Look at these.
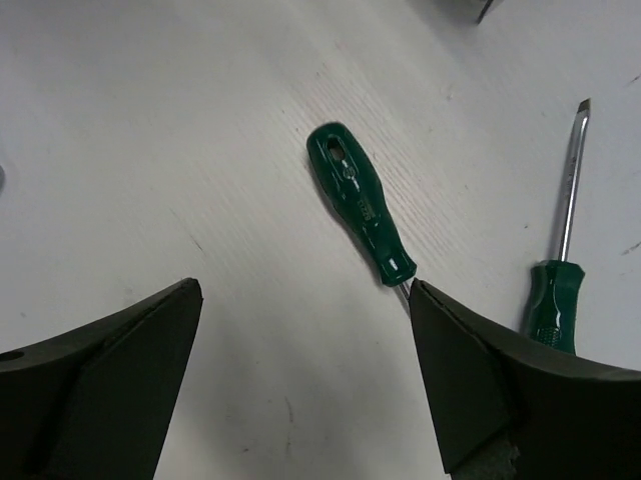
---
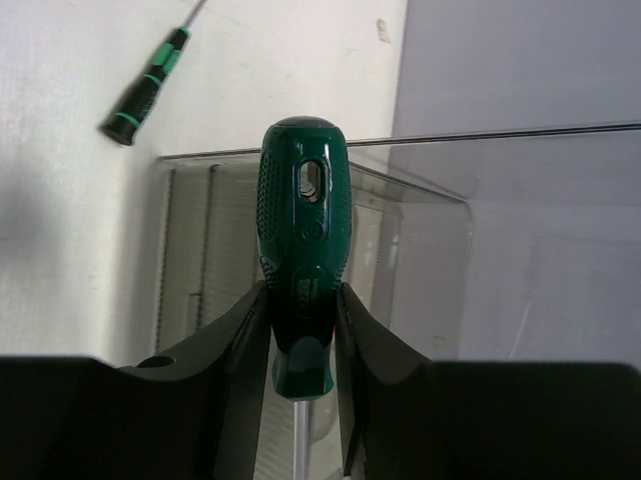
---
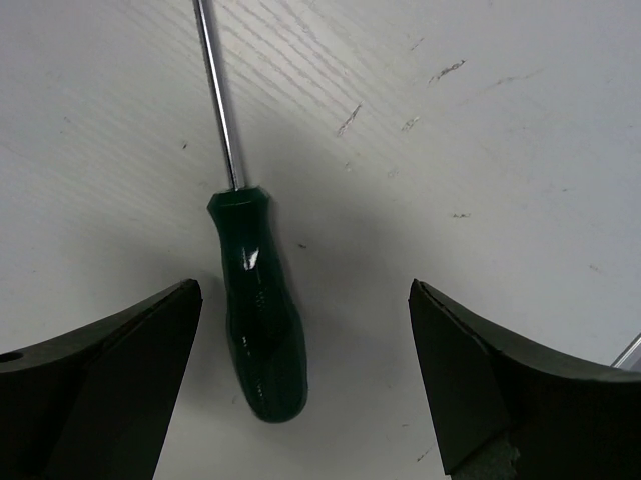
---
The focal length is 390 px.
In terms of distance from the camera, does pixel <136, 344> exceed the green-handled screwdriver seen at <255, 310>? No
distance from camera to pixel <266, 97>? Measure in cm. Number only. 14.9
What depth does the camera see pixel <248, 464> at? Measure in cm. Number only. 20.0
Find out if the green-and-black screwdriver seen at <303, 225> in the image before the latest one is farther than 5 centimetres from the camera Yes
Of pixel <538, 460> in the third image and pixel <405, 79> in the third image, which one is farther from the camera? pixel <405, 79> in the third image
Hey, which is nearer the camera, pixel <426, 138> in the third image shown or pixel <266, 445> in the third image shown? pixel <426, 138> in the third image shown
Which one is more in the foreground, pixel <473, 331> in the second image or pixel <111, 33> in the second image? pixel <111, 33> in the second image
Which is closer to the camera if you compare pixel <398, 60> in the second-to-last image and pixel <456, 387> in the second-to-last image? pixel <456, 387> in the second-to-last image
